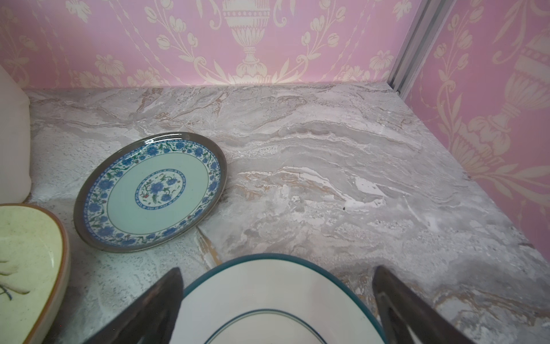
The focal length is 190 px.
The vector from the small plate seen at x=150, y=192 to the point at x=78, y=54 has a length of 35 cm.
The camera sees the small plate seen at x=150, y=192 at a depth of 22 cm.
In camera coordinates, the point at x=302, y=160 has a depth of 26 cm.
